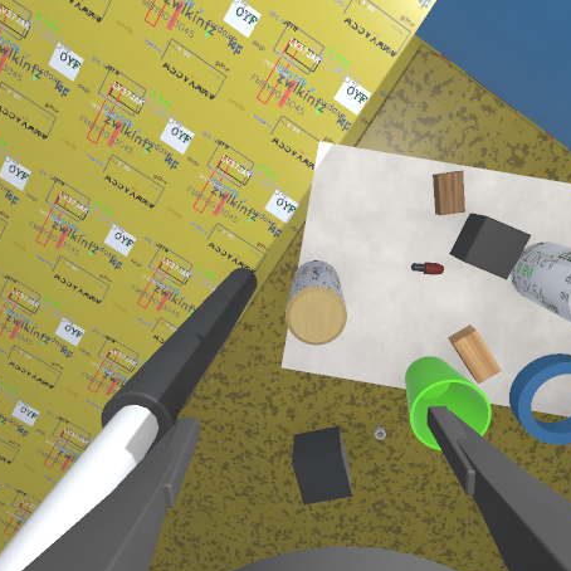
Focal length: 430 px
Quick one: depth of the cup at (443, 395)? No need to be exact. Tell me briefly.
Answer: Around 0.51 m.
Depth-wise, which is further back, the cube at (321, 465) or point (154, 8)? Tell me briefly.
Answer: Point (154, 8).
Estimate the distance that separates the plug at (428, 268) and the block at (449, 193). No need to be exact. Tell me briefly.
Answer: 0.08 m or so.
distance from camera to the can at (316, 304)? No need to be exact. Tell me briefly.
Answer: Estimated at 0.36 m.
